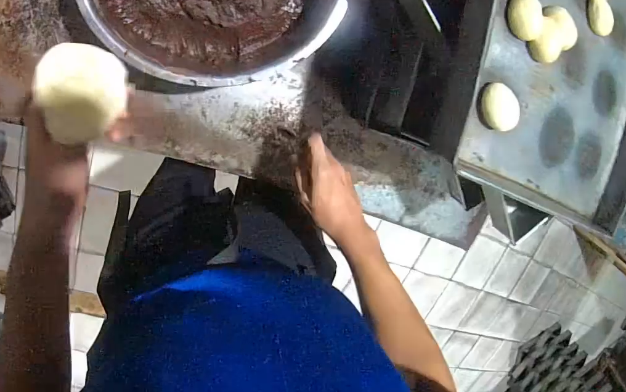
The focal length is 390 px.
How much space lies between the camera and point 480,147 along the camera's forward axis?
0.45 metres

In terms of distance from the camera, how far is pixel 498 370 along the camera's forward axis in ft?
8.16

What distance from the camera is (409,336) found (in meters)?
0.43

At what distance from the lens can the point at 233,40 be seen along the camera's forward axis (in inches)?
20.41

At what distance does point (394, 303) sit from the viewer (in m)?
0.45

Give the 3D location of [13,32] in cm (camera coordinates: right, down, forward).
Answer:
(-44.2, -28.7, 42.9)

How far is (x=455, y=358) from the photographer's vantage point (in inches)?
88.66

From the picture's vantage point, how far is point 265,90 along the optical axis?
1.959 ft

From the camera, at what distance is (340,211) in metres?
0.49

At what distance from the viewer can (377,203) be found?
73.9 centimetres

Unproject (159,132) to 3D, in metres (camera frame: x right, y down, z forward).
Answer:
(-0.235, -0.106, 0.566)
